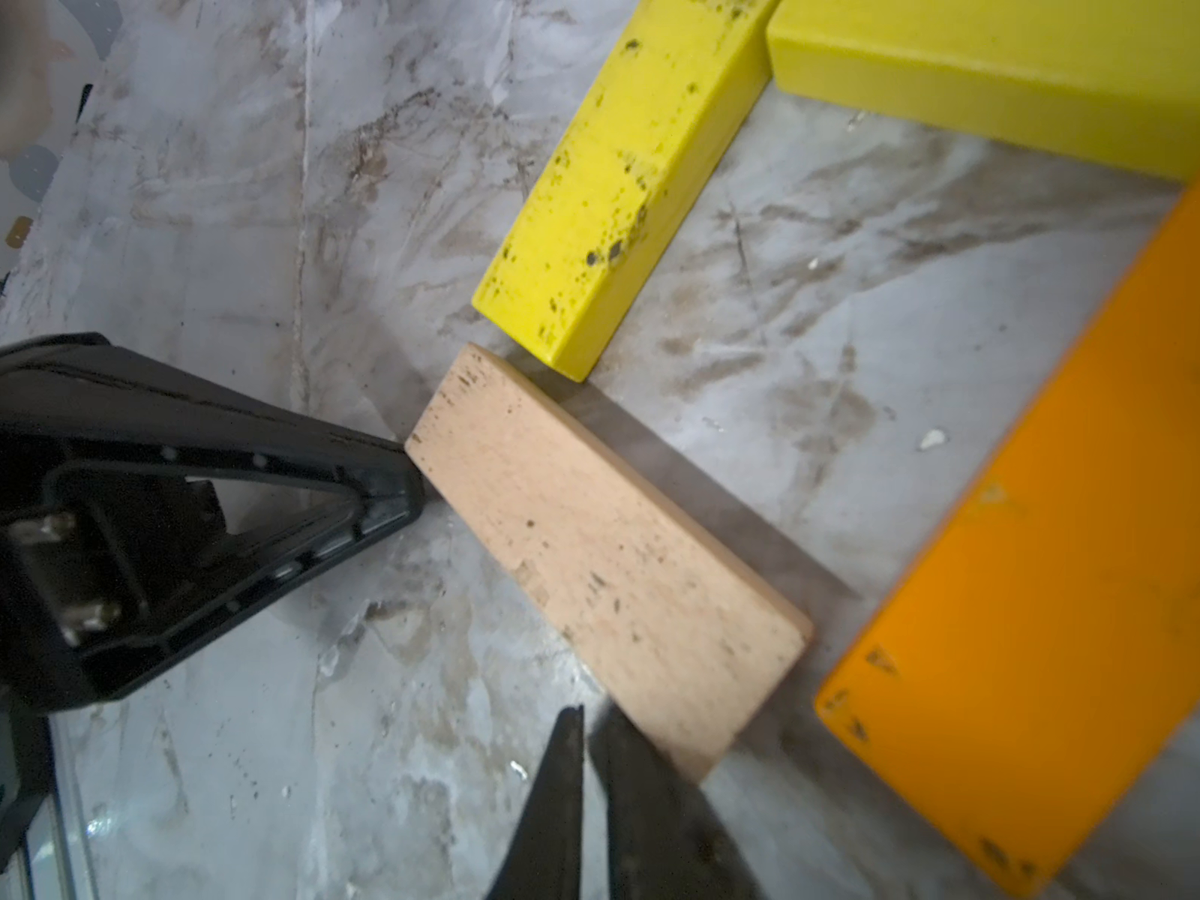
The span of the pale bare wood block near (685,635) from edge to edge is 1 in.
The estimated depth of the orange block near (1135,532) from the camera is 2 in.
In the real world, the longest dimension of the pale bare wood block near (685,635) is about 3 in.
